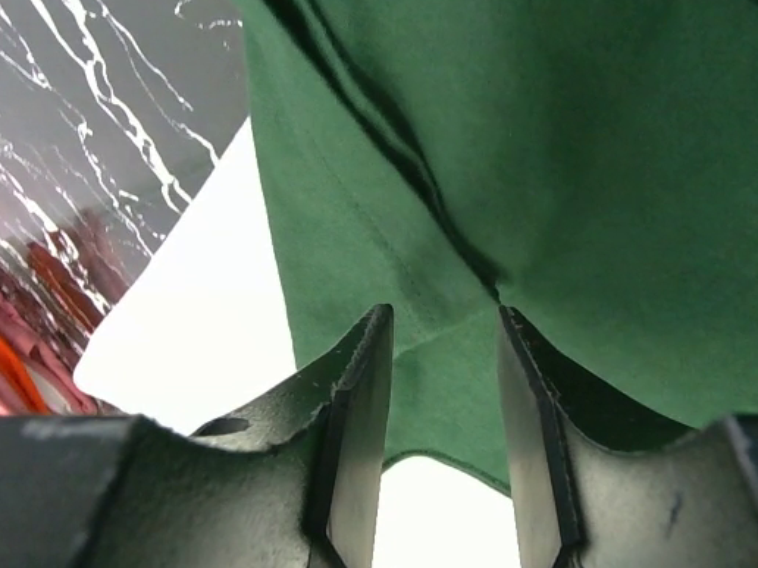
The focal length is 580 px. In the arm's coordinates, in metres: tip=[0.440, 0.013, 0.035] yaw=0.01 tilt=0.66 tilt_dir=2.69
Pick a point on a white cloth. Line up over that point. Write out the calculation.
White cloth: pixel (194, 342)
Where the gripper would land: (471, 292)
Offset right in the image ≈ -0.190 m
Offset up in the image ≈ -0.127 m
Image right, in the arm's axes = (cos(yaw), sin(yaw)) = (cos(0.01), sin(0.01)) = (1.000, 0.010)
Image up, in the arm's axes = (-sin(yaw), cos(yaw)) = (-0.010, 1.000)
Move = offset right × image right + offset up × image up = -0.190 × (1.000, 0.010) + (-0.127) × (-0.010, 1.000) = (-0.189, -0.129) m
Target = tip + move = (0.440, 0.013) + (-0.189, -0.129) = (0.251, -0.116) m
Length of the move = √((-0.189)² + (-0.129)²) = 0.229 m
Already lined up (within 0.02 m)? 0.229 ≥ 0.02, so no
